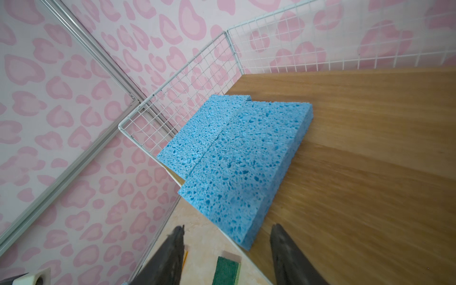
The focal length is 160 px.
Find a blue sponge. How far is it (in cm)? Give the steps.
Position in the image: (181, 154)
Opposite edges: (170, 168), (230, 95)
Size in the image = sqrt((230 - 170)**2 + (168 - 95)**2) = 94 px
Real size ~ 11.8 cm
Depth = focal length * real size / size in the image = 160 * 11.8 / 94 = 20.1 cm
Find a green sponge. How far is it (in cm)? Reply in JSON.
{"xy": [228, 267], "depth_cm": 46.5}
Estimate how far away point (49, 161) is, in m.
0.487
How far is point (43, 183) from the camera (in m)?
0.482
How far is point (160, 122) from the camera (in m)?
0.720
